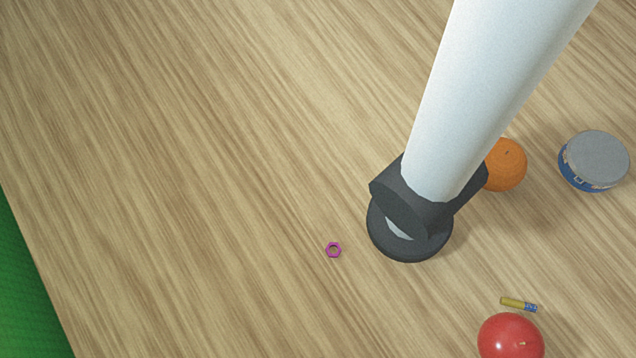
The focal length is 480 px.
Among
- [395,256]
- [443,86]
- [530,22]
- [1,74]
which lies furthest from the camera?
[1,74]

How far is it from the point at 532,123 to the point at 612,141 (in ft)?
0.35

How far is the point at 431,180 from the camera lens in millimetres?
427

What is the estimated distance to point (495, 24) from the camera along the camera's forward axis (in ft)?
0.79

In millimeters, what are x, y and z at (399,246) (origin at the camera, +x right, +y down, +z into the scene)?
(104, 86, 615)

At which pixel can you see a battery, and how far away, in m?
(518, 304), 0.608 m

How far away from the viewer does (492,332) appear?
55.2 cm

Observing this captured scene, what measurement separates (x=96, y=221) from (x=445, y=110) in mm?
540

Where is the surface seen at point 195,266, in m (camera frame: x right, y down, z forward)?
(-0.166, 0.118, 0.649)

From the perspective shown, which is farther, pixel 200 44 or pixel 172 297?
pixel 200 44

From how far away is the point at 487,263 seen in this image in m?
0.64

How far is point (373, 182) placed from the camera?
1.658ft

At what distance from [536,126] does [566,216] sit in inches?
5.48

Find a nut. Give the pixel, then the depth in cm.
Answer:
[331, 245], 64.5 cm

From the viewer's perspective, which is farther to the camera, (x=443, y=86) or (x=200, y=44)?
(x=200, y=44)

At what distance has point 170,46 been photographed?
78.2 cm

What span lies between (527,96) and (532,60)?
50mm

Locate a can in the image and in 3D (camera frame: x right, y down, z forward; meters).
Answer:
[593,161], at (0.373, -0.024, 0.649)

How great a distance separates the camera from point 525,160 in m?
0.63

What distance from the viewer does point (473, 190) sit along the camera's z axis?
496 mm
